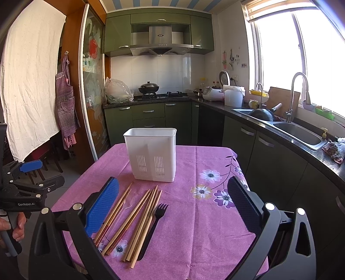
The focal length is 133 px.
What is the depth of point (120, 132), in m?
1.86
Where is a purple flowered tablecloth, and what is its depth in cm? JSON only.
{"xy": [200, 226], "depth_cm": 25.2}
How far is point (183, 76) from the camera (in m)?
2.19
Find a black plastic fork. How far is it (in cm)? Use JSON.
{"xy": [156, 219], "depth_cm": 27.2}
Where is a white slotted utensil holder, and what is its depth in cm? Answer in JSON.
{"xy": [152, 154], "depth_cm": 36.1}
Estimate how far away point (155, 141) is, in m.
0.34
